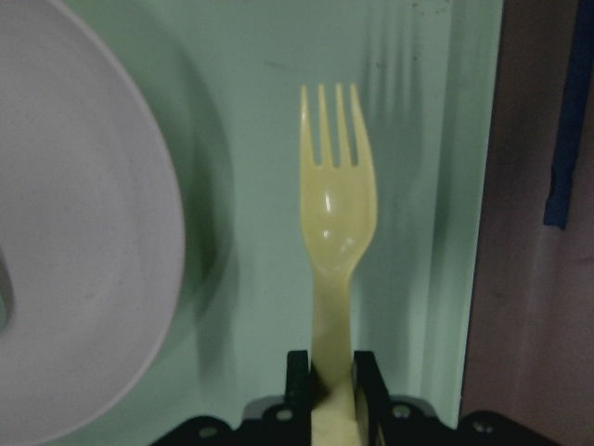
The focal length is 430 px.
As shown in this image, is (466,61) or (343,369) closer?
(343,369)

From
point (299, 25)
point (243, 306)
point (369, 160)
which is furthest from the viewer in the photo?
point (243, 306)

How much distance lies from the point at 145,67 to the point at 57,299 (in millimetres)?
113

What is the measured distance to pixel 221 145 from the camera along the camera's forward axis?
0.182 meters

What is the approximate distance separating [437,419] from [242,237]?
11.0 cm

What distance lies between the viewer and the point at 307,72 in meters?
0.175

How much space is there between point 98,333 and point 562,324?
219 millimetres

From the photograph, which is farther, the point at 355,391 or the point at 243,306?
the point at 243,306

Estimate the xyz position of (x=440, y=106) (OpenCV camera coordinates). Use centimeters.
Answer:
(5.7, -4.7, 17.7)

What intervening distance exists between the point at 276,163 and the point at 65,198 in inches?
3.63

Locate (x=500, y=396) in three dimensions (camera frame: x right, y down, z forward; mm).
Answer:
(98, 87, 211)

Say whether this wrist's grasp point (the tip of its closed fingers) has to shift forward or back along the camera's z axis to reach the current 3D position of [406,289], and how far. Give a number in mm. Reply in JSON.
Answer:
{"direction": "forward", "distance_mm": 37}

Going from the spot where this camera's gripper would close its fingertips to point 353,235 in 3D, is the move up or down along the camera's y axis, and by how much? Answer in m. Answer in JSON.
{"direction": "up", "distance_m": 0.055}

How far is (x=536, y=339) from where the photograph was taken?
20.4 cm

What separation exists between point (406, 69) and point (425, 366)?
13.6 cm

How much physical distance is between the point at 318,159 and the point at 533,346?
0.142 metres

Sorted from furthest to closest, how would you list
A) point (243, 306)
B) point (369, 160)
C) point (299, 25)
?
point (243, 306)
point (299, 25)
point (369, 160)

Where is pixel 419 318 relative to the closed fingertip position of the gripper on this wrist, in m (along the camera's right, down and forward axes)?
(0.044, -0.014, 0.041)

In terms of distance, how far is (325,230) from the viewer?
0.148m

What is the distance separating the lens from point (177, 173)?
0.608 feet

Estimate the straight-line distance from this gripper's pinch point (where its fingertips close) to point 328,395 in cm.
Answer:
0.9

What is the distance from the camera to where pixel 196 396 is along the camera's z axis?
211 mm

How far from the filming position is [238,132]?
181 millimetres

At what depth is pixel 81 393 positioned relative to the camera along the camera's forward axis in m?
0.198

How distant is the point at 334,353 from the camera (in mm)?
150

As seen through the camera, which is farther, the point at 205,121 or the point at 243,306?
the point at 243,306

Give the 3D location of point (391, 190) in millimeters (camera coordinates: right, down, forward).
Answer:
(38, -13, 186)
